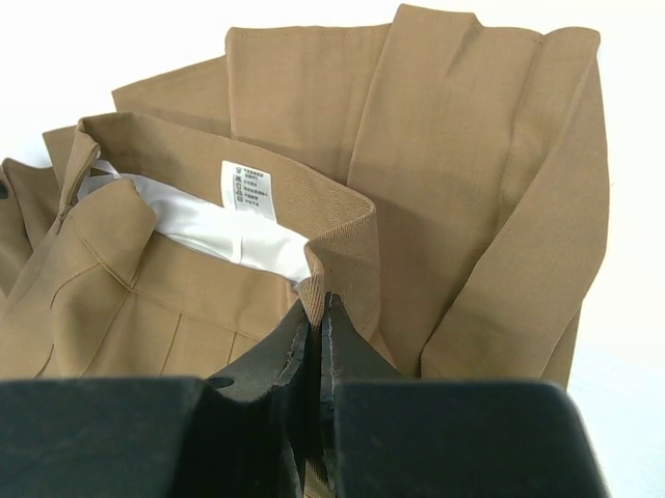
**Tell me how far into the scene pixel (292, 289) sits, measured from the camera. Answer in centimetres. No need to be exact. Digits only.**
24

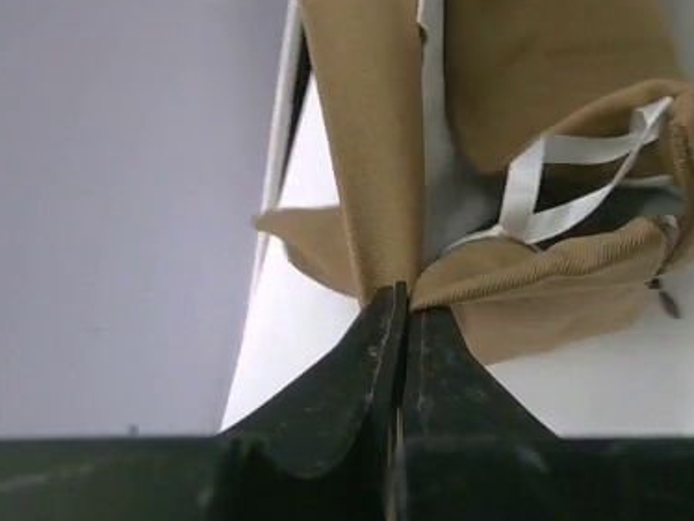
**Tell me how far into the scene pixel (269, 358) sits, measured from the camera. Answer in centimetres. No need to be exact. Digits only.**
68

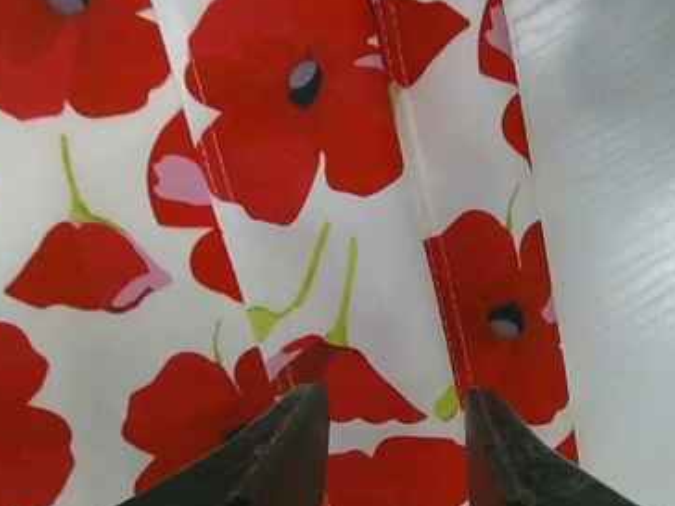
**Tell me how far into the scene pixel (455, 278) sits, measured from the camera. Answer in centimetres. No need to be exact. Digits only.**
19

